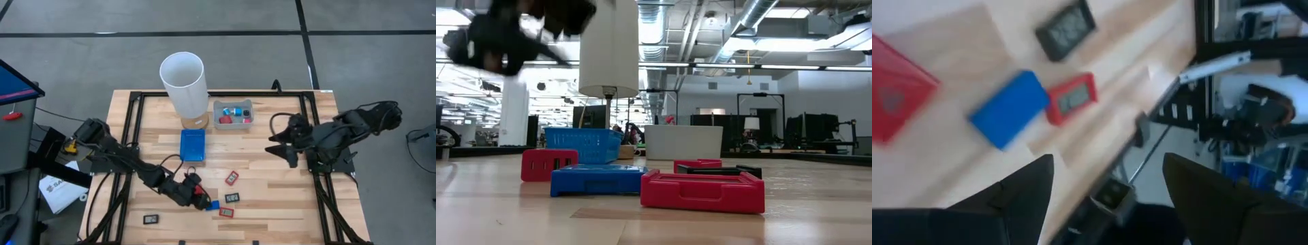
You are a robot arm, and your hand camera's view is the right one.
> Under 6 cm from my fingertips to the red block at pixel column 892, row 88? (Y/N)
N
